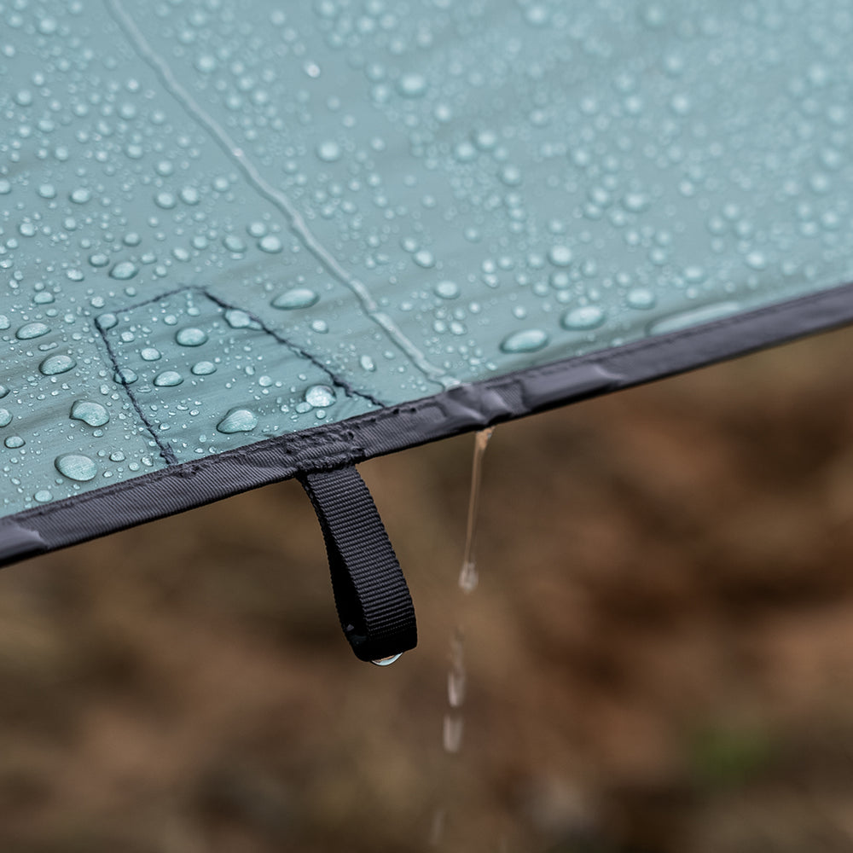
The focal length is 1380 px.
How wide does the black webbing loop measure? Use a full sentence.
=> The breadth of the black webbing loop is about 16 millimeters.
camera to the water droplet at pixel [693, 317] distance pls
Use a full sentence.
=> Seen from the camera, the water droplet at pixel [693, 317] lies at a depth of 391 millimeters.
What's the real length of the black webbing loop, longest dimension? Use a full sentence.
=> The longest visible dimension of the black webbing loop is 47 millimeters.
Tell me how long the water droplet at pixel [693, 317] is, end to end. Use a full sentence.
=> At its longest, the water droplet at pixel [693, 317] measures roughly 27 millimeters.
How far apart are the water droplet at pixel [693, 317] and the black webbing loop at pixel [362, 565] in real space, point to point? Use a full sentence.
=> Going straight from the water droplet at pixel [693, 317] to the black webbing loop at pixel [362, 565] covers 125 millimeters.
